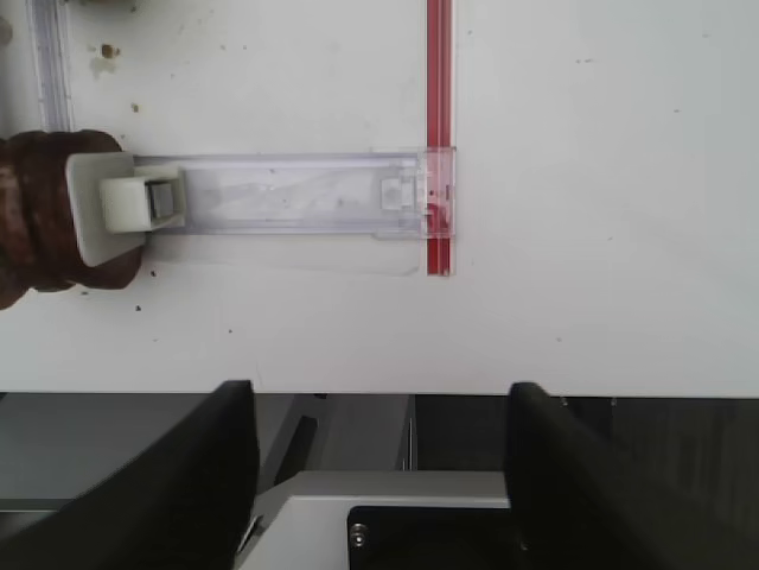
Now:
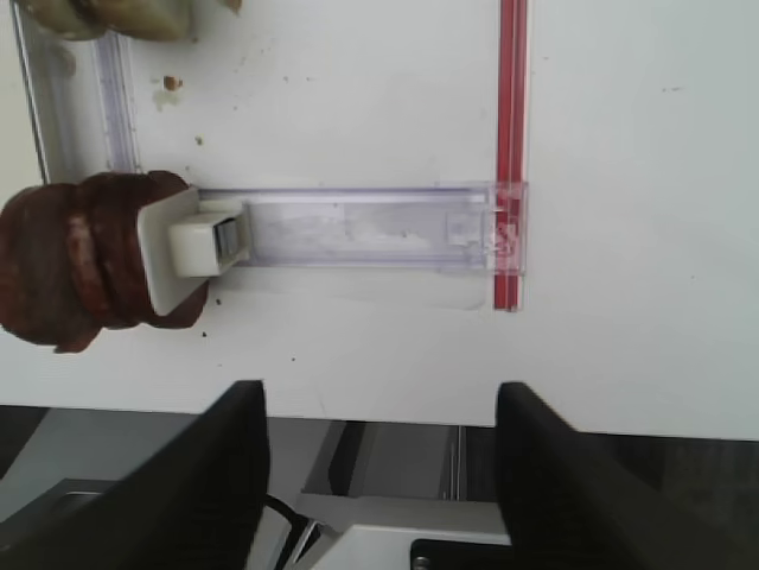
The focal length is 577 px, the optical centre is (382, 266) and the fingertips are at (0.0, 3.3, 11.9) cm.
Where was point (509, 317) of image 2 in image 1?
[442, 282]
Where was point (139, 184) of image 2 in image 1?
[70, 140]
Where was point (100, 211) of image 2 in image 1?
[29, 163]
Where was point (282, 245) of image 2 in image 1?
[219, 212]
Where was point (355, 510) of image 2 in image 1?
[294, 483]
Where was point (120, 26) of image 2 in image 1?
out of view
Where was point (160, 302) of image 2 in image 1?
[89, 252]
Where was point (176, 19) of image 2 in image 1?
out of view
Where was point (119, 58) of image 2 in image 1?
[56, 26]
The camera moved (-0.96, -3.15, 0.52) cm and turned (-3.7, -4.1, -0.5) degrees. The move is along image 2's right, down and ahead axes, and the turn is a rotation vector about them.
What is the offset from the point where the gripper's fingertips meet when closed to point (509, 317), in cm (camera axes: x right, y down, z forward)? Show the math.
Match in image 1: (442, 282)
Lens distortion: small
Without the rotation = (442, 282) rotated by (3.7, 4.1, 0.5) degrees = (484, 245)
Shift in y = 245 - 317 = -72 px
Pixels from centre = 245 - 266 = -21 px
Depth = (focal length * move down - pixels from centre * move ahead) / shift = (577 * (-3.15) - (-21) * 0.52) / (-72) = (-1817.55 - (-10.92)) / (-72) = -1806.63 / (-72) = 25.1 cm
Right of the camera = (x - centre x) * depth / focal length = (509 - 382) * 25.1 / 577 = 5.5 cm
Down from the camera = (y - centre y) * depth / focal length = (317 - 266) * 25.1 / 577 = 2.2 cm
From the fingertips = (right, down, depth) - fingertips = (5.5, 2.2, 25.1) - (0.0, 3.3, 11.9) = (5.5, -1.1, 13.2) cm
Between the fingers? no
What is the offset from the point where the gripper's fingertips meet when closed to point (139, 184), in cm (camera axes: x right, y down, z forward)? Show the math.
Match in image 1: (70, 140)
Lens distortion: small
Without the rotation = (70, 140) rotated by (3.7, 4.1, 0.5) degrees = (118, 103)
Shift in y = 103 - 184 = -81 px
Pixels from centre = 103 - 266 = -163 px
Depth = (focal length * move down - pixels from centre * move ahead) / shift = (577 * (-3.15) - (-163) * 0.52) / (-81) = (-1817.55 - (-84.76)) / (-81) = -1732.79 / (-81) = 21.4 cm
Right of the camera = (x - centre x) * depth / focal length = (139 - 382) * 21.4 / 577 = -9.0 cm
Down from the camera = (y - centre y) * depth / focal length = (184 - 266) * 21.4 / 577 = -3.0 cm
From the fingertips = (right, down, depth) - fingertips = (-9.0, -3.0, 21.4) - (0.0, 3.3, 11.9) = (-9.0, -6.3, 9.5) cm
Between the fingers? no
